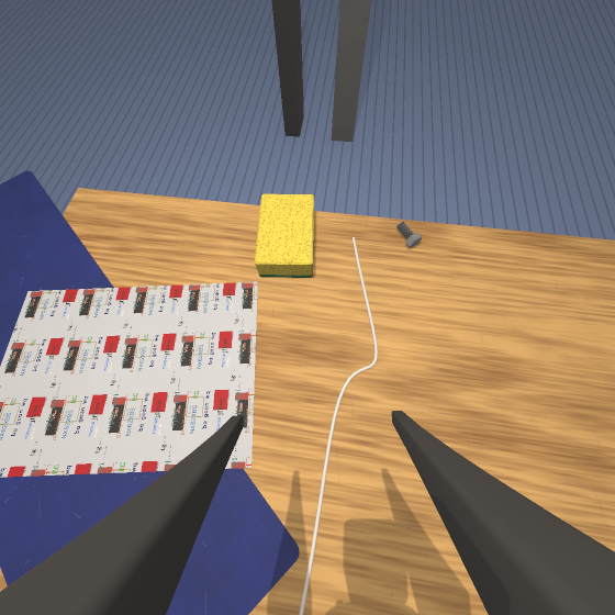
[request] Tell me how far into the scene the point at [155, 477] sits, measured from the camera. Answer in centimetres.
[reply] The camera is 28.3 cm from the point at [155, 477].
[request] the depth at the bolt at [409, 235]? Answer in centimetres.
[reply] It's roughly 37.0 cm from the lens.
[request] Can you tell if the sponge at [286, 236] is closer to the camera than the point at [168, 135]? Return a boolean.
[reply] true
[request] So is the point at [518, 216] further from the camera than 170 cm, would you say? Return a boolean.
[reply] false
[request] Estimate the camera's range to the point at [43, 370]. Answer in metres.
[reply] The point at [43, 370] sits about 0.326 m away.
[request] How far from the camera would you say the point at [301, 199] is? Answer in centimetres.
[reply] I'd estimate 36.8 cm.
